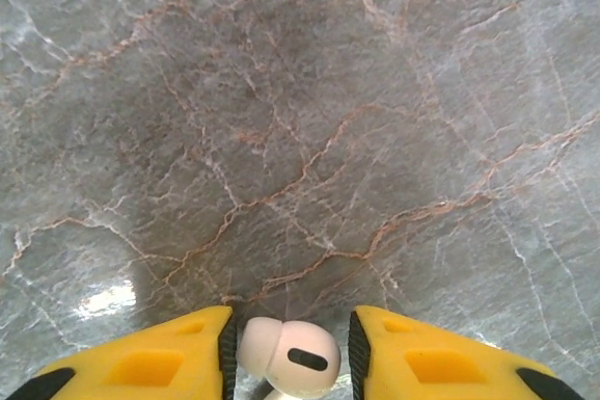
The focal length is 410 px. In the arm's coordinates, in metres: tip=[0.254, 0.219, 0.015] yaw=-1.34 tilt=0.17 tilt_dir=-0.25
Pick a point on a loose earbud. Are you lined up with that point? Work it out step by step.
Loose earbud: at (290, 353)
Where the gripper would land: (295, 323)
Error right in the image ≈ -0.002 m
Error up in the image ≈ -0.001 m
Image right, in the arm's axes = (cos(yaw), sin(yaw)) = (cos(-1.34), sin(-1.34)) = (0.229, -0.973)
Image up, in the arm's axes = (-sin(yaw), cos(yaw)) = (0.973, 0.229)
Move = error right × image right + error up × image up = -0.002 × (0.229, -0.973) + (-0.001) × (0.973, 0.229) = (-0.001, 0.002) m
Target = tip + move = (0.254, 0.219) + (-0.001, 0.002) = (0.253, 0.221) m
Length of the move = √((-0.001)² + 0.002²) = 0.002 m
Lined up (within 0.02 m)? 0.002 < 0.02, so yes
